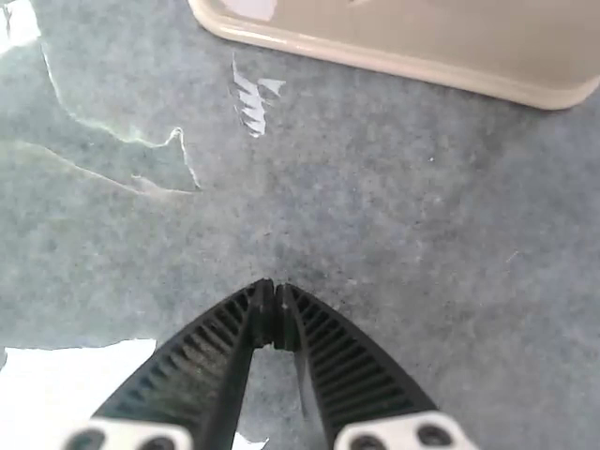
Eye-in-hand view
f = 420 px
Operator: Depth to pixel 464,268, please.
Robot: 144mm
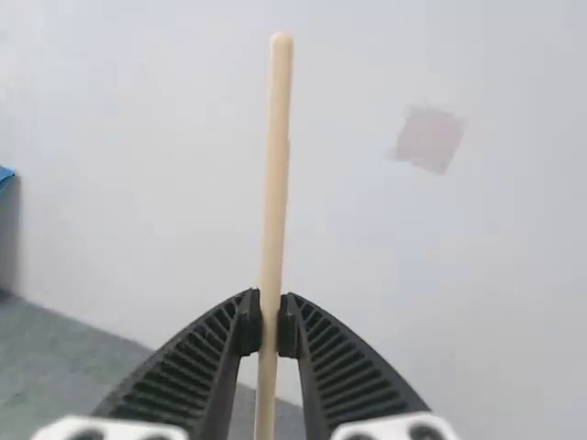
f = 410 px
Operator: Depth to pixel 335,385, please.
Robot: 88mm
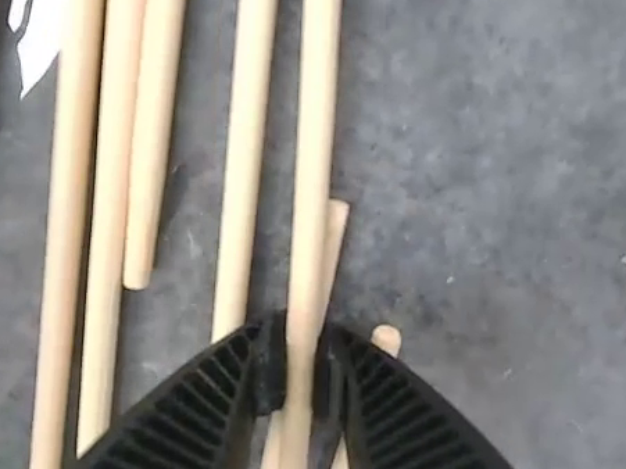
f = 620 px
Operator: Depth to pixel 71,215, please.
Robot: 126mm
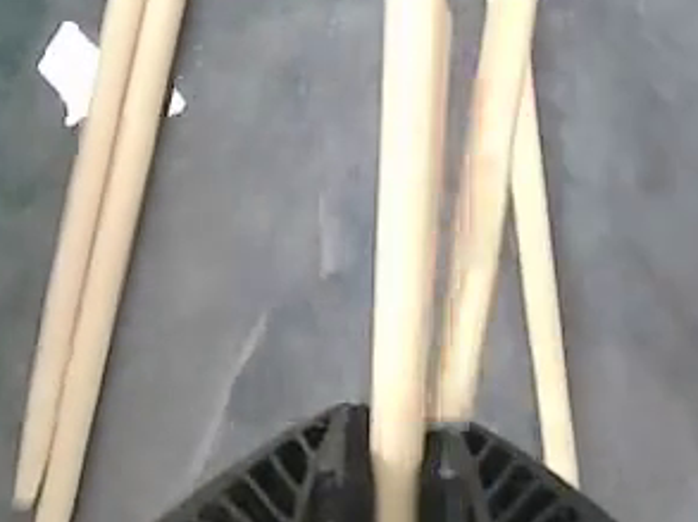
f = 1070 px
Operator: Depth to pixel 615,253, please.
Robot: 184mm
